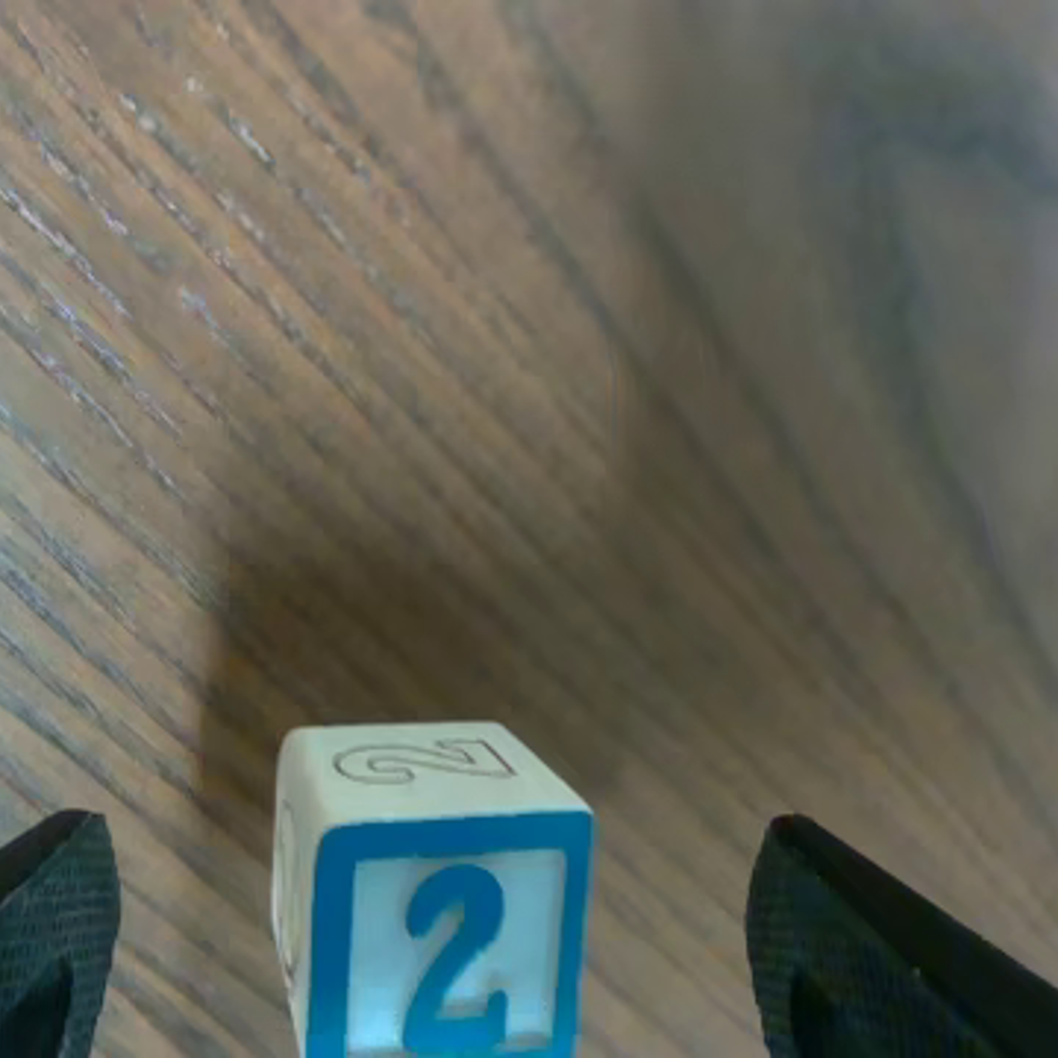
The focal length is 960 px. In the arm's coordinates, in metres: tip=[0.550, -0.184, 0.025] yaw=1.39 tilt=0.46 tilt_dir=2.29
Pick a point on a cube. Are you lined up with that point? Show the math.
Cube: at (433, 833)
Going straight down, the gripper lands at: (414, 867)
Gap right in the image ≈ 0.001 m
Gap up in the image ≈ 0.003 m
Image right, in the arm's axes = (cos(yaw), sin(yaw)) = (cos(1.39), sin(1.39)) = (0.180, 0.984)
Image up, in the arm's axes = (-sin(yaw), cos(yaw)) = (-0.984, 0.180)
Move = gap right × image right + gap up × image up = 0.001 × (0.180, 0.984) + 0.003 × (-0.984, 0.180) = (-0.003, 0.002) m
New position = tip + move = (0.550, -0.184) + (-0.003, 0.002) = (0.547, -0.182) m
Distance to move = √((-0.003)² + 0.002²) = 0.004 m
Lined up (within 0.02 m)? 0.004 < 0.02, so yes
